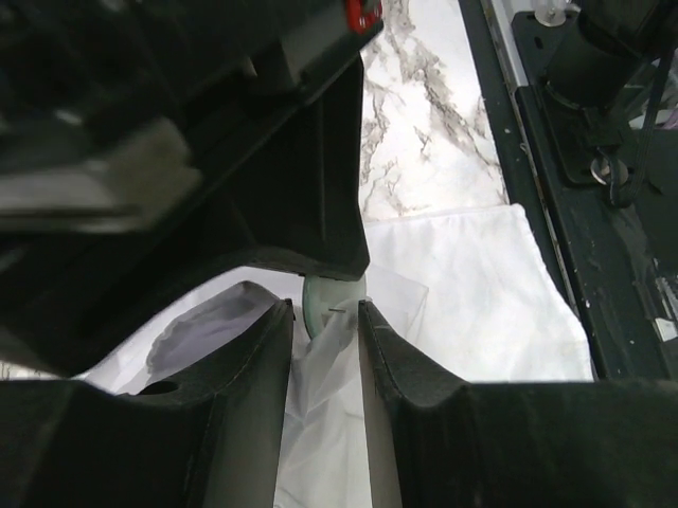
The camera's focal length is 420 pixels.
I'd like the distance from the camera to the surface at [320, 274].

The camera is 13.0 centimeters from the surface at [320, 274].

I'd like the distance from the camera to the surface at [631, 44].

The camera is 27.7 centimeters from the surface at [631, 44].

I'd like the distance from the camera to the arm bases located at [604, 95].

The camera is 33.4 centimeters from the arm bases located at [604, 95].

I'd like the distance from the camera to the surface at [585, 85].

The camera is 33.2 centimeters from the surface at [585, 85].

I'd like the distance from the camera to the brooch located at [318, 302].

The camera is 13.8 centimeters from the brooch located at [318, 302].

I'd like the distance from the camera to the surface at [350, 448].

The camera is 25.0 centimeters from the surface at [350, 448].

